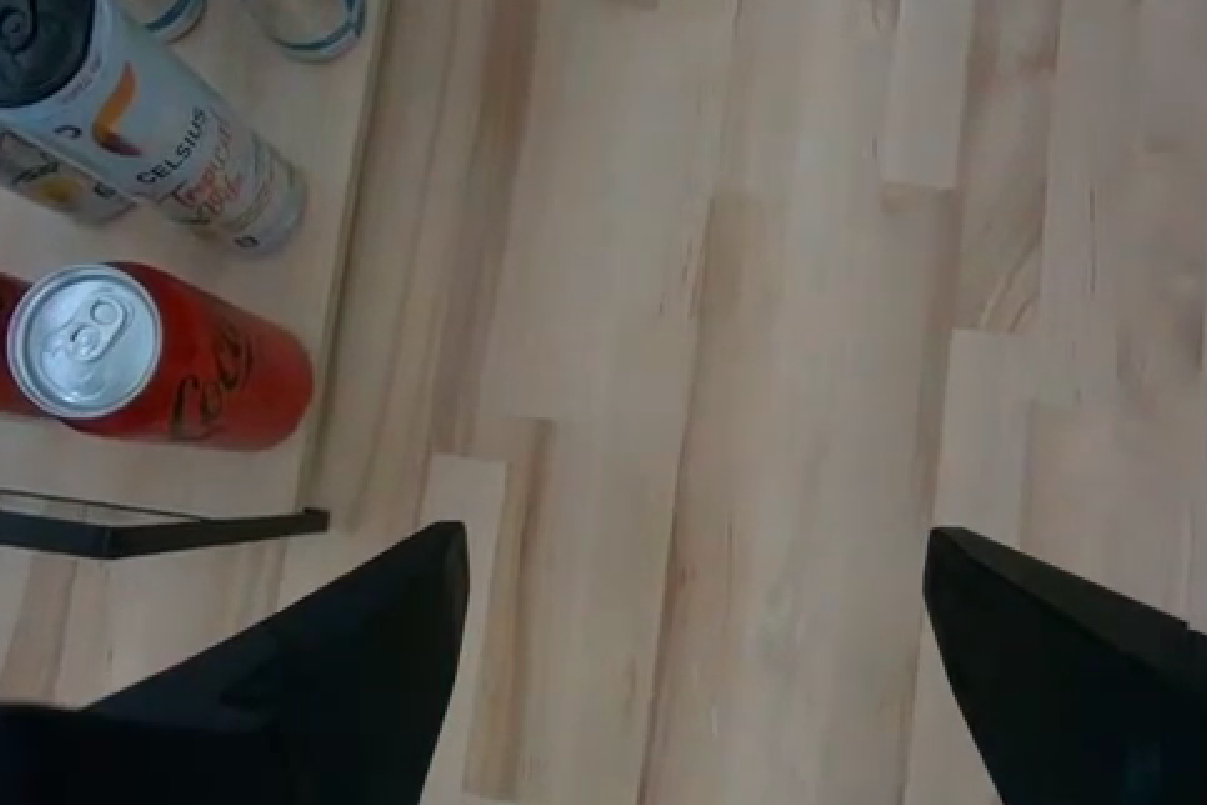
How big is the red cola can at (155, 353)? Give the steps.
Real size ≈ 12.3 cm
Opposite edges: (8, 339), (311, 368)
Apparent size = √((311 - 8)² + (368 - 339)²) = 304 px
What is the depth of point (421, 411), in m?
0.440
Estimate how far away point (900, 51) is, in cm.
45.9
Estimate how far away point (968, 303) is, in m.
0.446
